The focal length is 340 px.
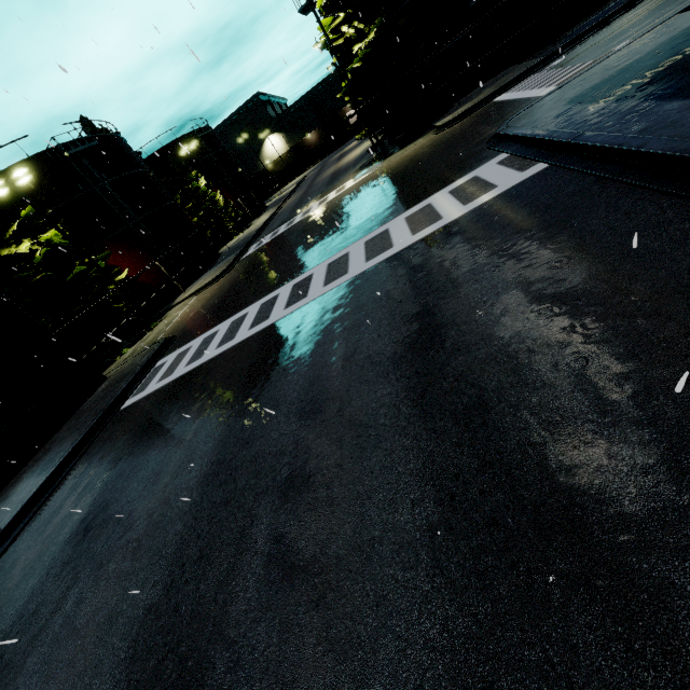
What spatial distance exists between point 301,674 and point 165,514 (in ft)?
12.5

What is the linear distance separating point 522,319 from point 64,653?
24.1 ft

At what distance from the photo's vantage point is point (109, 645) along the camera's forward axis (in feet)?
13.7

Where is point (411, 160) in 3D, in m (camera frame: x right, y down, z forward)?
(3.26, -9.09, 16.95)

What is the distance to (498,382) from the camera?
12.8ft

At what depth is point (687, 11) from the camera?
31.8 ft

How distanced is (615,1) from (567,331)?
2464 centimetres

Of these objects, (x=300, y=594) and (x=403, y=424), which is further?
(x=403, y=424)

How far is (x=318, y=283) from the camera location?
1035 cm

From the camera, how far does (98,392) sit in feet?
49.4

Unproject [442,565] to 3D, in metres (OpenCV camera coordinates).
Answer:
(0.80, 1.80, 2.82)

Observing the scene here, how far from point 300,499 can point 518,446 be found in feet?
8.42

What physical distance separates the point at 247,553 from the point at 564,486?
3437mm

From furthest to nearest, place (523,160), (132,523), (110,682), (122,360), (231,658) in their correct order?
1. (122,360)
2. (523,160)
3. (132,523)
4. (110,682)
5. (231,658)

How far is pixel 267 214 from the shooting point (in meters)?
42.7

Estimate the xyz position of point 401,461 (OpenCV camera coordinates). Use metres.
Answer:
(0.63, 1.29, 3.81)

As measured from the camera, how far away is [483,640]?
7.68 feet

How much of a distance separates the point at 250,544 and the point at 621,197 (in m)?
7.11

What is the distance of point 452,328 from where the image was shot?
511 cm

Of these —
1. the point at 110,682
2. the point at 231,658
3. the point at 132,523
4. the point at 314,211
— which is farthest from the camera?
the point at 314,211

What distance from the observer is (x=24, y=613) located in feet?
18.7

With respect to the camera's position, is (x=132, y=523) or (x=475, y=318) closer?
(x=475, y=318)

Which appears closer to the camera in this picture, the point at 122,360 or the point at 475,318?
the point at 475,318
